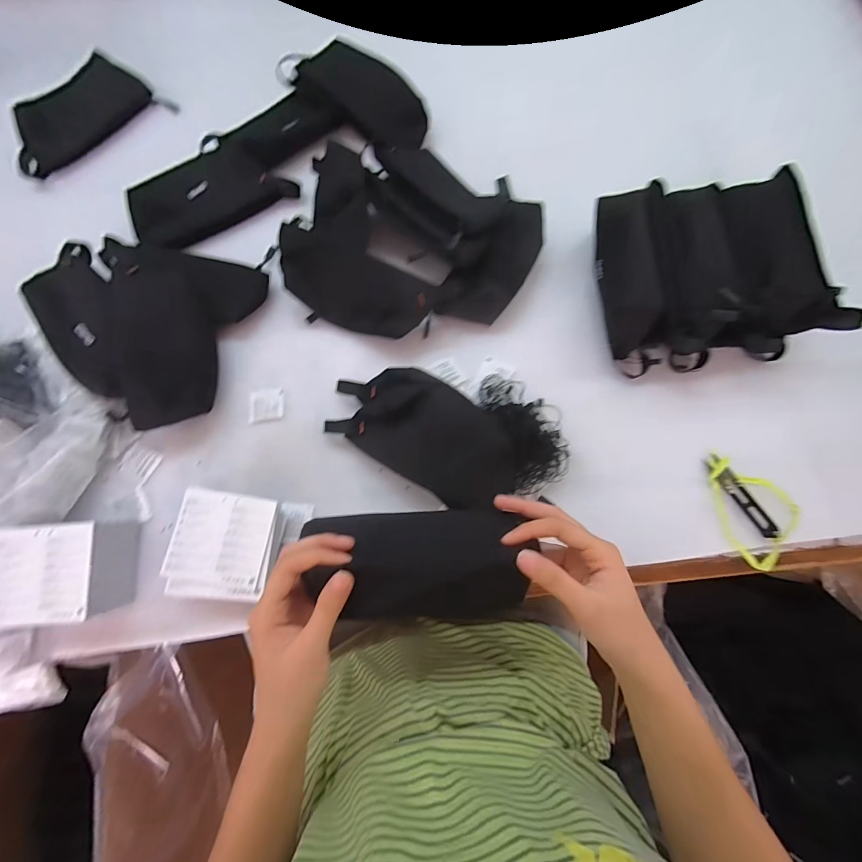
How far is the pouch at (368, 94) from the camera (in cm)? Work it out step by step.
Edge pixels: (302, 60), (420, 148)
True size ≈ 20.8 cm
Size in pixels = sqrt((420 - 302)^2 + (148 - 60)^2) = 147 px
Focal length ≈ 380 px
Distance = focal length * true size / size in pixels = 380 * 20.8 / 147 = 53.8 cm
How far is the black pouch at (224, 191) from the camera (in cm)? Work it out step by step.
Edge pixels: (139, 240), (280, 177)
True size ≈ 21.0 cm
Size in pixels = sqrt((280 - 139)^2 + (240 - 177)^2) = 154 px
Distance = focal length * true size / size in pixels = 380 * 21.0 / 154 = 51.8 cm
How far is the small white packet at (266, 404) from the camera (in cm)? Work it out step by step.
Edge pixels: (248, 406), (284, 406)
True size ≈ 4.4 cm
Size in pixels = 284 - 248 = 36 px
Distance = focal length * true size / size in pixels = 380 * 4.4 / 36 = 46.4 cm
